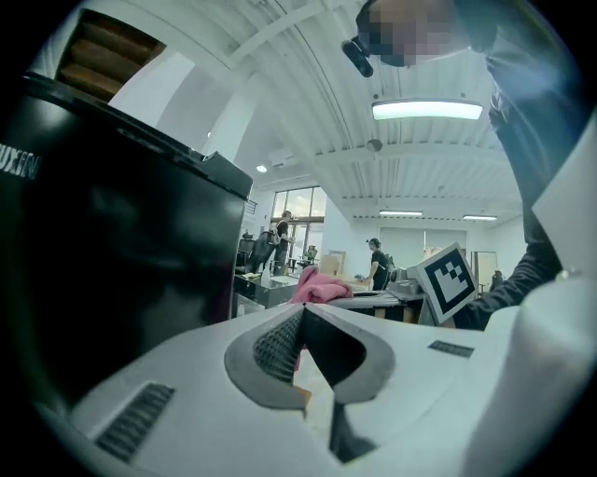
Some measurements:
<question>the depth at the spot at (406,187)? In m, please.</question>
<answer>2.71 m</answer>
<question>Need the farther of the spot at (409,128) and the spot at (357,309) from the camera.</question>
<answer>the spot at (409,128)</answer>
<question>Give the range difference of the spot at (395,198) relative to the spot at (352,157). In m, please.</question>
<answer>1.24 m</answer>
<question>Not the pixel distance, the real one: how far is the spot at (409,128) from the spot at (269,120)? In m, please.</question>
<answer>1.84 m</answer>
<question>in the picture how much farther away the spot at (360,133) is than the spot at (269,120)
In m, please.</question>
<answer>0.26 m</answer>
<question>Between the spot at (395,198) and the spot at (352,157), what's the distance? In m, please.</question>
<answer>2.09 m</answer>
